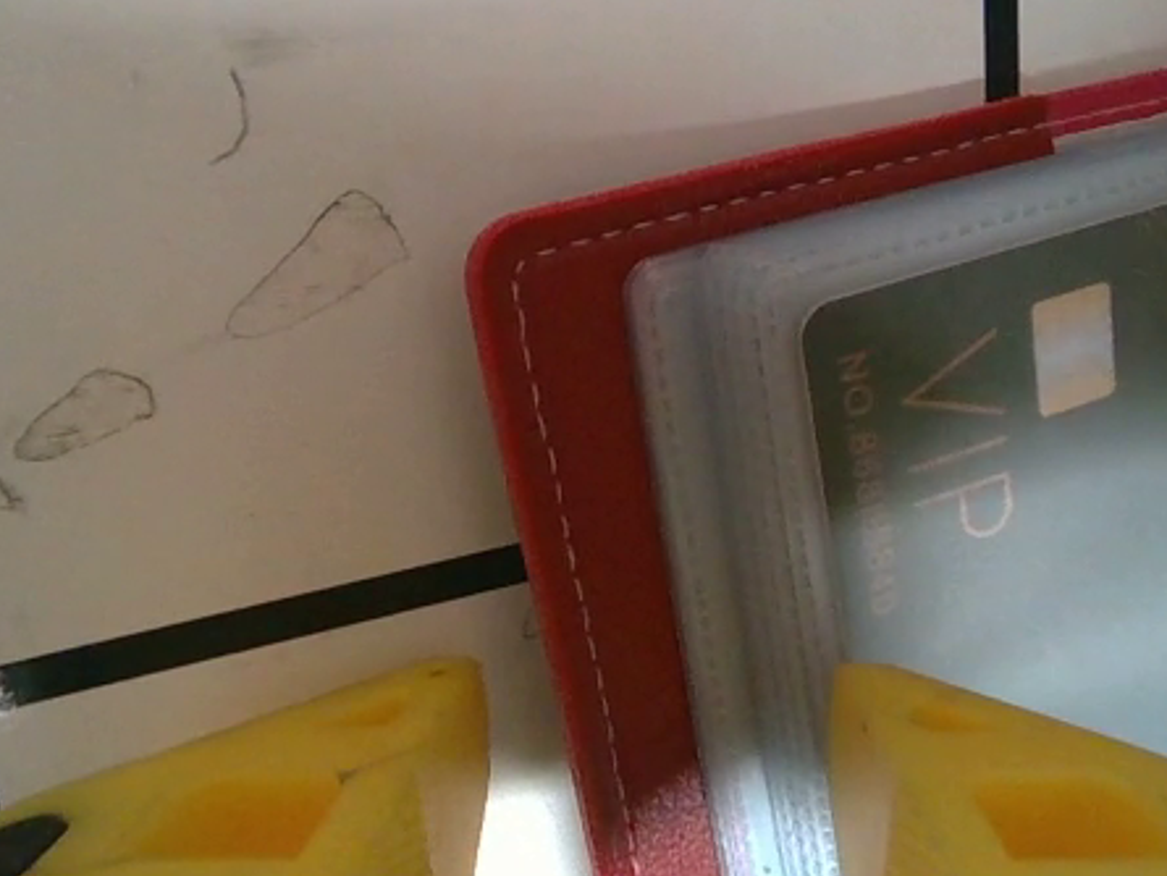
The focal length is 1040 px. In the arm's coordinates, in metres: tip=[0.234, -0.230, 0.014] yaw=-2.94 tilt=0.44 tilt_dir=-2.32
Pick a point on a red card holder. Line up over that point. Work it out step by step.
Red card holder: pixel (554, 263)
Where the gripper would land: (655, 711)
Error right in the picture ~ -0.009 m
Error up in the picture ~ 0.042 m
Picture right, in the arm's axes = (cos(yaw), sin(yaw)) = (cos(-2.94), sin(-2.94)) = (-0.980, -0.200)
Picture up, in the arm's axes = (-sin(yaw), cos(yaw)) = (0.200, -0.980)
Move = error right * picture right + error up * picture up = -0.009 * (-0.980, -0.200) + 0.042 * (0.200, -0.980) = (0.017, -0.039) m
New position = tip + move = (0.234, -0.230) + (0.017, -0.039) = (0.251, -0.269) m
Distance to move = sqrt(0.017**2 + (-0.039)**2) = 0.043 m
Lined up before moving (within 0.02 m)? 0.043 >= 0.02, so no
